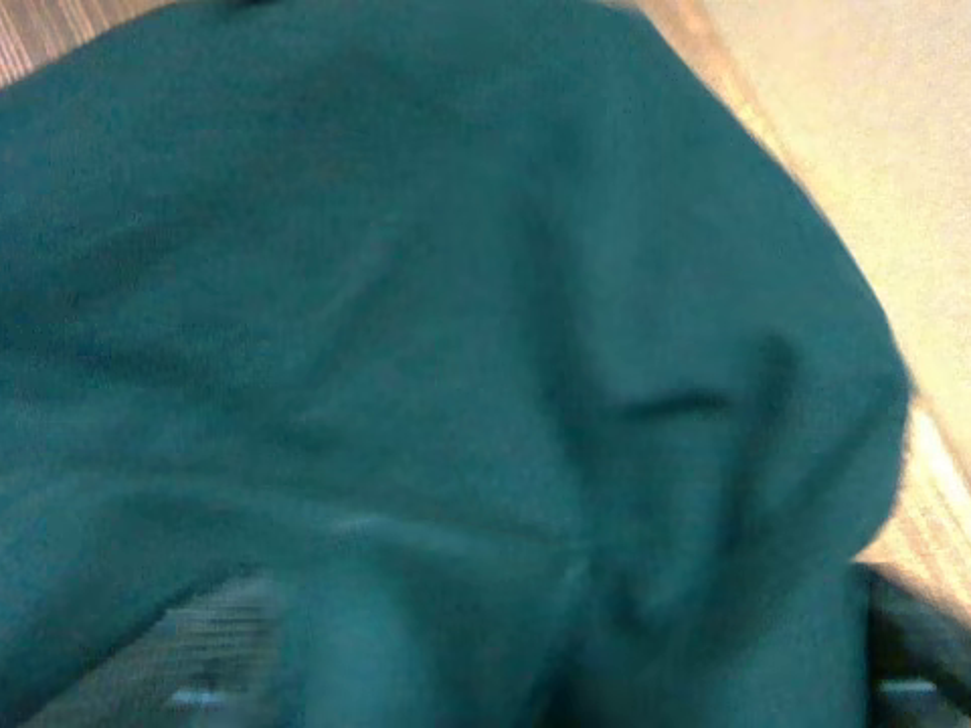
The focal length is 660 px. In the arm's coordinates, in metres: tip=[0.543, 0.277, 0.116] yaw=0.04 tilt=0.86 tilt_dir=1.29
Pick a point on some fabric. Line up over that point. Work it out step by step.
Fabric: pixel (405, 330)
Where the gripper would land: (425, 597)
Gap right in the image ~ -0.013 m
Gap up in the image ~ 0.091 m
Image right, in the arm's axes = (cos(yaw), sin(yaw)) = (cos(0.04), sin(0.04)) = (0.999, 0.040)
Image up, in the arm's axes = (-sin(yaw), cos(yaw)) = (-0.040, 0.999)
Move = gap right * image right + gap up * image up = -0.013 * (0.999, 0.040) + 0.091 * (-0.040, 0.999) = (-0.017, 0.090) m
New position = tip + move = (0.543, 0.277) + (-0.017, 0.090) = (0.526, 0.367) m
Distance to move = sqrt((-0.017)**2 + 0.090**2) = 0.092 m
Already lined up (within 0.02 m)? 0.092 >= 0.02, so no
